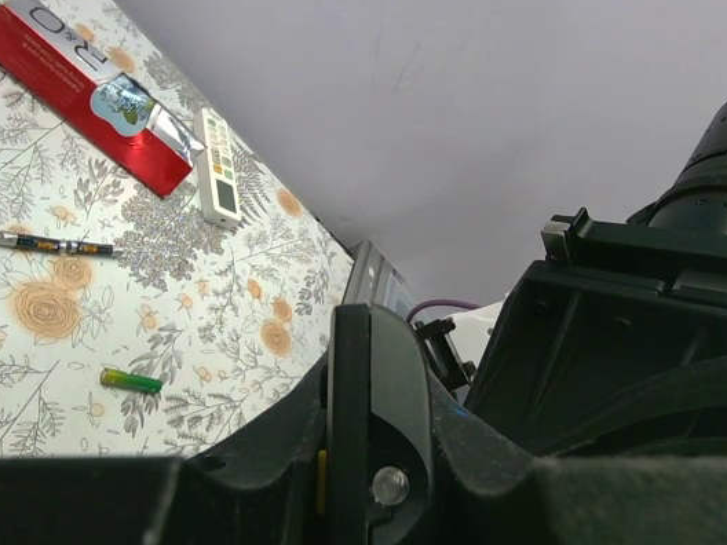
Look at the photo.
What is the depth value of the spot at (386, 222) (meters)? Approx. 0.784 meters
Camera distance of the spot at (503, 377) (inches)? Approx. 7.3 inches
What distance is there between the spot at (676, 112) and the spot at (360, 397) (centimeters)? Approx. 72.3 centimeters
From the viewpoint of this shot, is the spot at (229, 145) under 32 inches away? Yes
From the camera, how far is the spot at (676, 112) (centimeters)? Approx. 64.7 centimeters
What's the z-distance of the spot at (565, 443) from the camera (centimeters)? Approx. 16.2 centimeters
